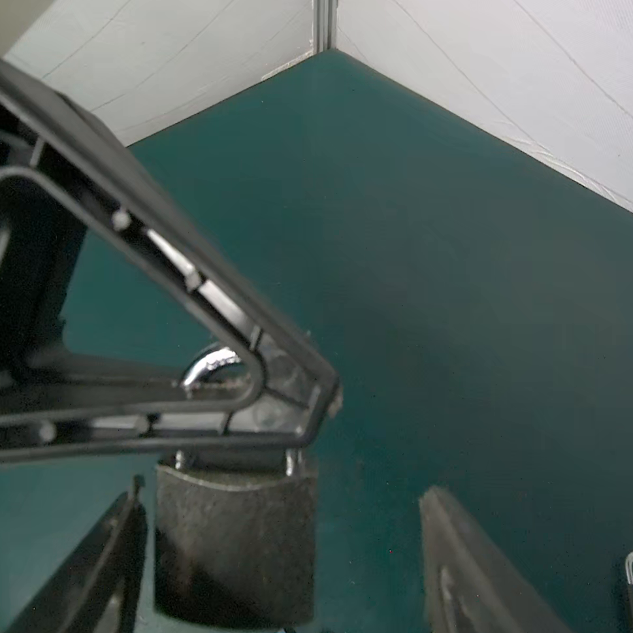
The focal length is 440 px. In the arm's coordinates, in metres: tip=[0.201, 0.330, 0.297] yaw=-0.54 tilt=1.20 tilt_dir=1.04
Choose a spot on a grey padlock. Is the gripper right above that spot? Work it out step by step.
Grey padlock: pixel (236, 543)
Where the gripper would land: (279, 514)
Error right in the image ≈ -0.008 m
Error up in the image ≈ -0.007 m
Image right, in the arm's axes = (cos(yaw), sin(yaw)) = (cos(-0.54), sin(-0.54)) = (0.858, -0.514)
Image up, in the arm's axes = (-sin(yaw), cos(yaw)) = (0.514, 0.858)
Move = error right × image right + error up × image up = -0.008 × (0.858, -0.514) + (-0.007) × (0.514, 0.858) = (-0.010, -0.002) m
New position = tip + move = (0.201, 0.330) + (-0.010, -0.002) = (0.191, 0.328) m
Length of the move = √((-0.010)² + (-0.002)²) = 0.010 m
Lined up (within 0.02 m)? 0.010 < 0.02, so yes
